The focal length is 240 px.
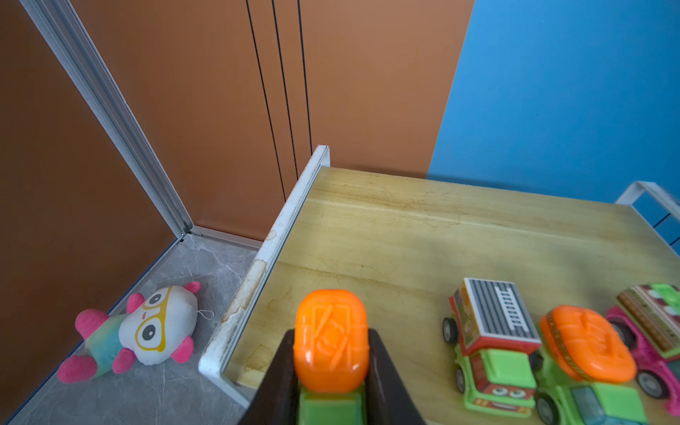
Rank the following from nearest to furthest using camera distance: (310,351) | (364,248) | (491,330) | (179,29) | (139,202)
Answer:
(310,351), (491,330), (364,248), (179,29), (139,202)

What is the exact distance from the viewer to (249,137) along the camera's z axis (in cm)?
45.1

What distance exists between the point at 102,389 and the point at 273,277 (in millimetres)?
490

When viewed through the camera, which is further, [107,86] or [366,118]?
[107,86]

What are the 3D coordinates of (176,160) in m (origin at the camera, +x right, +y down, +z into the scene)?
(-0.360, -0.101, 0.552)

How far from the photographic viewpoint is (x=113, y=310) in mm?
537

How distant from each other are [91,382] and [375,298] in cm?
56.7

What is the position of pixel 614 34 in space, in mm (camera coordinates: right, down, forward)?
(286, -163, 241)

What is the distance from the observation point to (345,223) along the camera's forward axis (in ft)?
0.681

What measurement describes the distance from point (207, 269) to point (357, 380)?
0.595 meters

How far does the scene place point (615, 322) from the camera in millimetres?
136

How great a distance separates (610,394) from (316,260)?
0.504ft

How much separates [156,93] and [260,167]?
22.5 cm

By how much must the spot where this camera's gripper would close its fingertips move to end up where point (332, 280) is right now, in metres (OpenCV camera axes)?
(0.000, -0.003, 0.073)

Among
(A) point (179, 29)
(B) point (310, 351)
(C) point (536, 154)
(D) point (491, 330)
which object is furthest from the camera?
(A) point (179, 29)

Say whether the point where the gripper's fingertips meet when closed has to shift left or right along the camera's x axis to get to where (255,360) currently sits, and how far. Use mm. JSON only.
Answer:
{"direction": "left", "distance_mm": 44}

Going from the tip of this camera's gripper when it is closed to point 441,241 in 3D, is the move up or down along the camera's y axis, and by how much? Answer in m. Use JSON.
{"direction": "up", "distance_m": 0.025}

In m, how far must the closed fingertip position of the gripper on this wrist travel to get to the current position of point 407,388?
0.061

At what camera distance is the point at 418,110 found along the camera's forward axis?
13.29 inches

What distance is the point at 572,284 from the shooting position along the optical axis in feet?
0.534

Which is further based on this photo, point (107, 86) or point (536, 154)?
point (107, 86)

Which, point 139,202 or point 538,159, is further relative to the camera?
point 139,202

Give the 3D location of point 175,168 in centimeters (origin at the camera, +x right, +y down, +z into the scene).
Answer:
(-37.7, -8.7, 57.1)

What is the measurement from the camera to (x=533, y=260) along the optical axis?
6.96 inches

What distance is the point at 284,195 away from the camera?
524mm

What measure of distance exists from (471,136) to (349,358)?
0.356m

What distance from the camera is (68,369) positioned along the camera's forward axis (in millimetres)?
366
